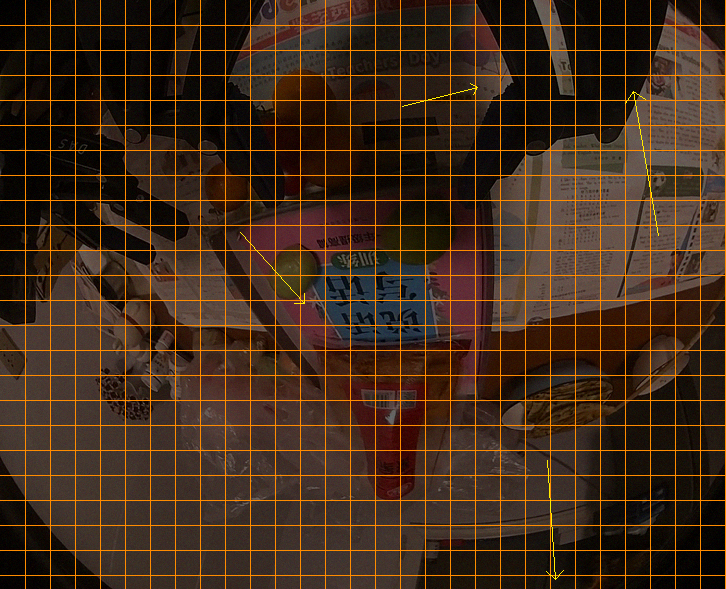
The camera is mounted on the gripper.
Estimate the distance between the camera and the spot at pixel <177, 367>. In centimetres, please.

46.8 cm

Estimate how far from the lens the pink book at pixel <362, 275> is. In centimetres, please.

25.4 cm

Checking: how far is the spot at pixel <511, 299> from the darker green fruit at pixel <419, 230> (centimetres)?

14.6 cm

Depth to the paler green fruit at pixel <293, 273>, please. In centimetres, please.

22.2 cm

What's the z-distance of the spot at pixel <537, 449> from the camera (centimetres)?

88.1 cm

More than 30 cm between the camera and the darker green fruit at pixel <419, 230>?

no

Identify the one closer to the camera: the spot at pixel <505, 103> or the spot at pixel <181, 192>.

the spot at pixel <505, 103>

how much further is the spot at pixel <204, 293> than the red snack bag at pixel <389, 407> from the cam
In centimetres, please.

6.5 cm

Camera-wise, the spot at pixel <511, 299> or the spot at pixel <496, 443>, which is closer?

the spot at pixel <511, 299>

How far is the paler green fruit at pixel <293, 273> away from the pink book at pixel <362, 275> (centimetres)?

6.4 cm

